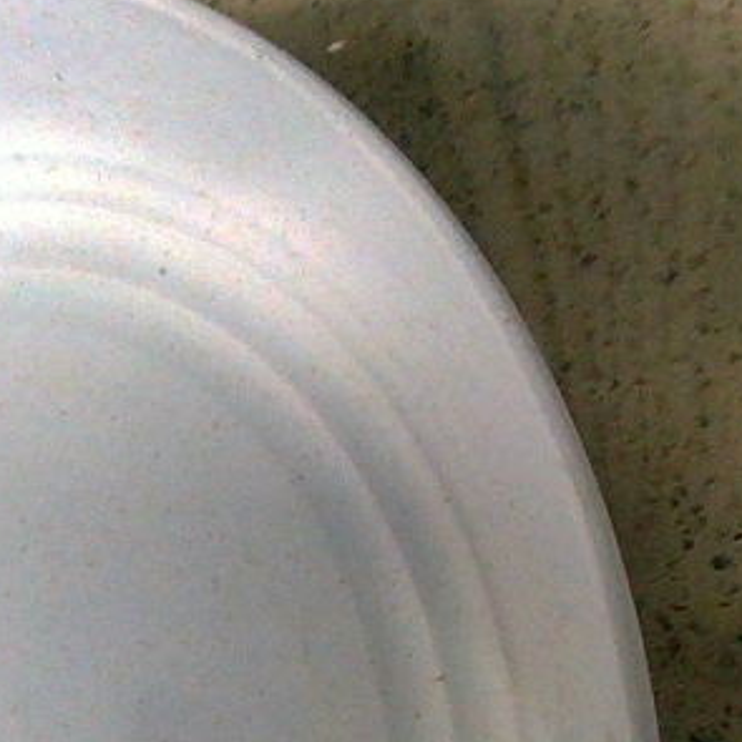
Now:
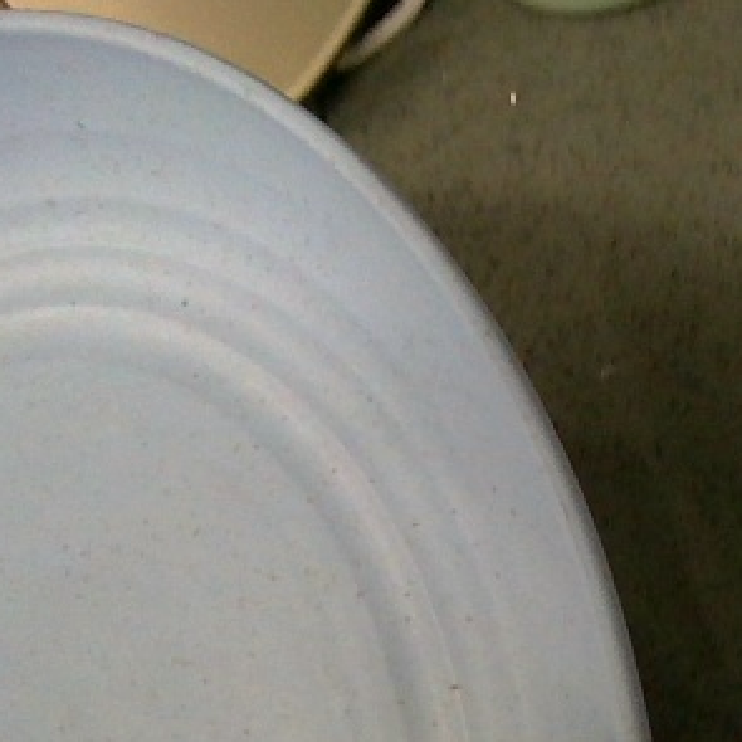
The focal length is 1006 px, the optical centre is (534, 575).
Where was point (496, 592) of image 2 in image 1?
moved
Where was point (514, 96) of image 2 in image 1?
out of view
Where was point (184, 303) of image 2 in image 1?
moved
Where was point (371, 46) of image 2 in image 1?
out of view
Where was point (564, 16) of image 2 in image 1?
out of view
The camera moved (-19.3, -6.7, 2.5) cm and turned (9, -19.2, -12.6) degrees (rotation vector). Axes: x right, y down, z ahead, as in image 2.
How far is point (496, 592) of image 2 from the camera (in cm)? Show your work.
In image 1: it moved, so can't triangulate
Estimated depth ≈ 11.8 cm
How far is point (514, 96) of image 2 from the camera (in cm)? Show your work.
In image 1: out of view, so can't triangulate
Estimated depth ≈ 32.5 cm
